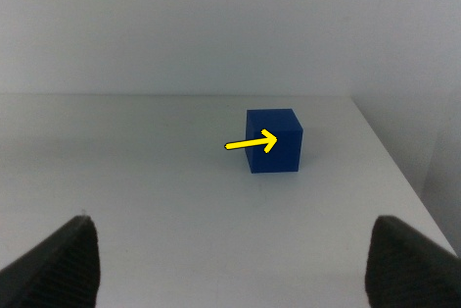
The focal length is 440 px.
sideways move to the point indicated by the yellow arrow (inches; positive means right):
2.3
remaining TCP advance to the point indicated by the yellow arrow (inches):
12.6
